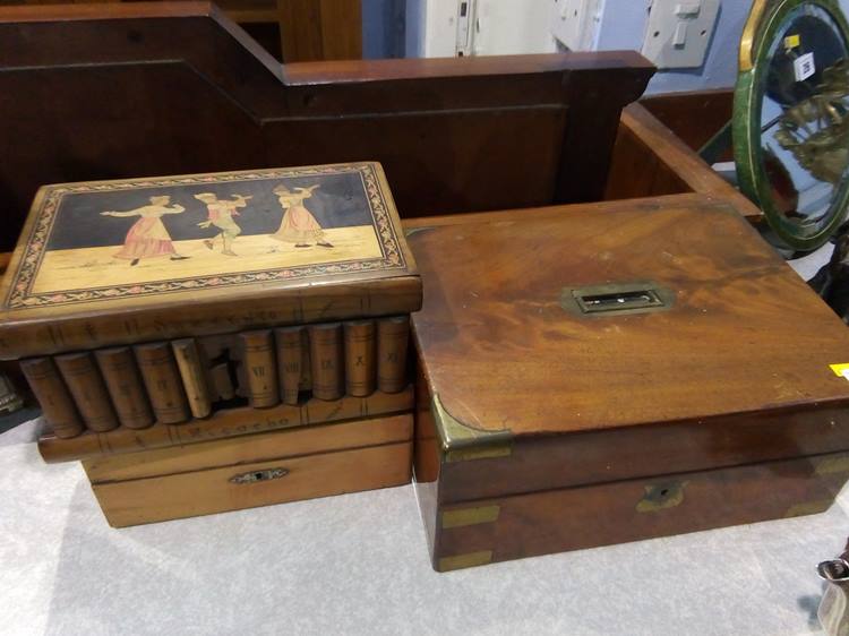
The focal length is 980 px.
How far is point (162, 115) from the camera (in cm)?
88.8
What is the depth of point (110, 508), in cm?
82.8
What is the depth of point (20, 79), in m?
0.841
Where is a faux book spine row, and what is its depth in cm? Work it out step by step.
Location: (211, 374)
Edges: (37, 397), (404, 350)
Span in pixels = sqrt((404 - 37)^2 + (397 - 350)^2) = 370 px
Actual span: about 28.5 cm
Depth = focal length * actual span / span in pixels = 980 * 28.5 / 370 = 75.5 cm
